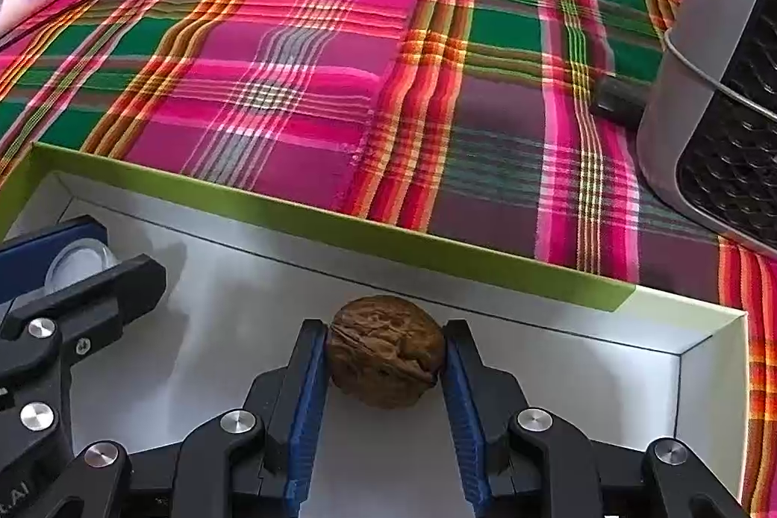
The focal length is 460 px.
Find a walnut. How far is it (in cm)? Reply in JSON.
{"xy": [384, 349], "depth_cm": 10.4}
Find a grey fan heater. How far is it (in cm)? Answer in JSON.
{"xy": [766, 100], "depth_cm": 9.2}
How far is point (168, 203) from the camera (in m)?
0.135
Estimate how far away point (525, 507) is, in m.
0.065
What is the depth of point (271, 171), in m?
0.166
